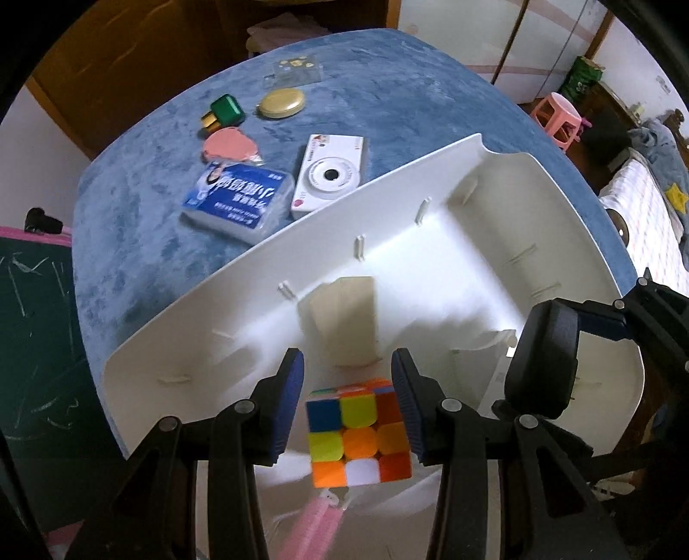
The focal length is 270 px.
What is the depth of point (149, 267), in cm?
20.3
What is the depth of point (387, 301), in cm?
19.6
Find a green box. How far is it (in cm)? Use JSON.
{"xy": [224, 111], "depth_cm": 21.6}
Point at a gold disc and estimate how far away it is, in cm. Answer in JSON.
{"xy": [282, 102], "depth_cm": 23.7}
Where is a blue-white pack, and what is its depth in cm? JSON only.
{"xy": [239, 198], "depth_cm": 18.3}
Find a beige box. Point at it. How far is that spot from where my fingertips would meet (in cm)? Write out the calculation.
Where the fingertips would meet: pixel (344, 356), depth: about 13.1 cm
Beige box: pixel (342, 319), depth: about 16.8 cm
Forward = object depth - fingertip depth = 16.8 - 13.1 = 3.7 cm
Right of the fingertips: about -0.1 cm
Down from the fingertips: about -1.5 cm
Distance = sqrt(forward^2 + right^2 + down^2) = sqrt(3.7^2 + (-0.1)^2 + (-1.5)^2) = 4.0 cm
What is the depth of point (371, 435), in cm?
12.2
